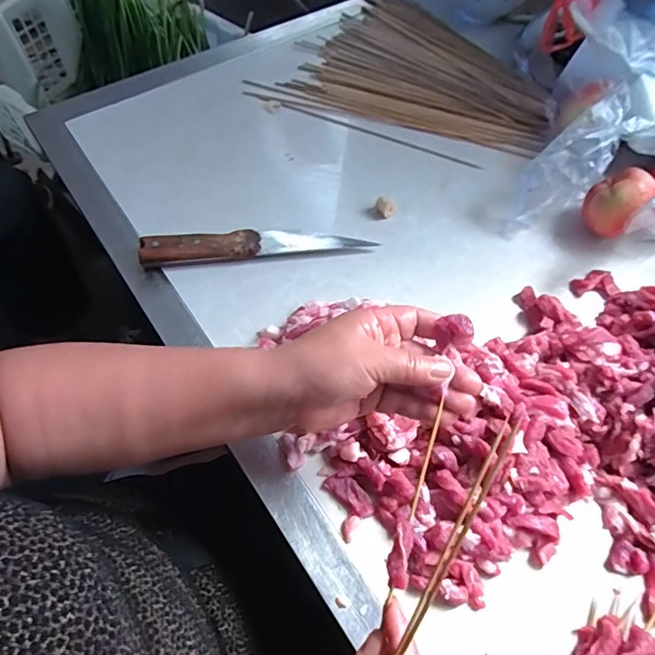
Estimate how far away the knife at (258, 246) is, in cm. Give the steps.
Edges: (139, 258), (373, 241)
True size parallel to the image plane ~ 24.4 cm
Size in the image = sqrt((373 - 139)**2 + (258 - 241)**2) = 235 px
Focal length ~ 490 px
Depth = focal length * true size / size in the image = 490 * 24.4 / 235 = 50.9 cm
